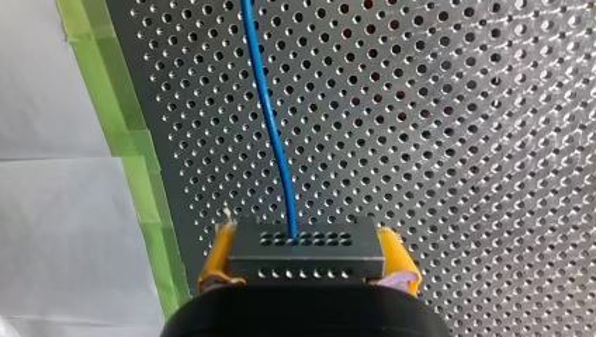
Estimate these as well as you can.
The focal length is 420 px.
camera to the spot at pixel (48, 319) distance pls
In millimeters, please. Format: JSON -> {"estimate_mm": 606}
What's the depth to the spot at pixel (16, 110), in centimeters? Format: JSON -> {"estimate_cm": 45.7}
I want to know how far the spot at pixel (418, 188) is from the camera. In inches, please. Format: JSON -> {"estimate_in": 16.4}
